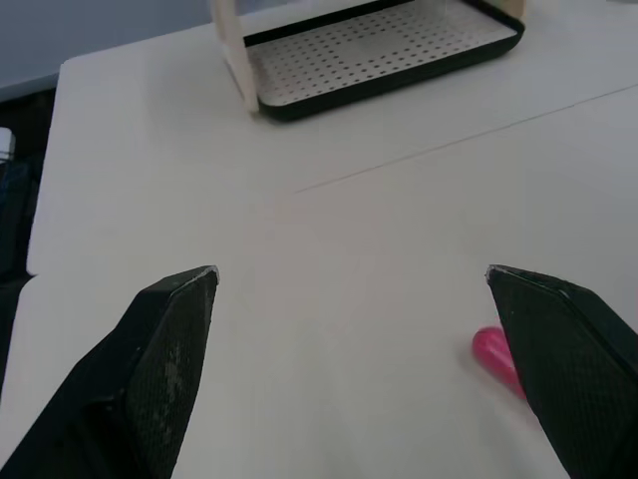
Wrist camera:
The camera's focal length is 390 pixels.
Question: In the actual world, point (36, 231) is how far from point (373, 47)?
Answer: 39 centimeters.

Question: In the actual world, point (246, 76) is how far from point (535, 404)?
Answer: 36 centimeters.

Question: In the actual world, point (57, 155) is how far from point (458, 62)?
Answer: 43 centimeters.

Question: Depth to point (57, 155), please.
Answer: 40 centimeters.

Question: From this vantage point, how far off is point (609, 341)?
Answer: 6 centimeters.

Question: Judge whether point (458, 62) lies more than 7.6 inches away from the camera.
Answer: Yes.

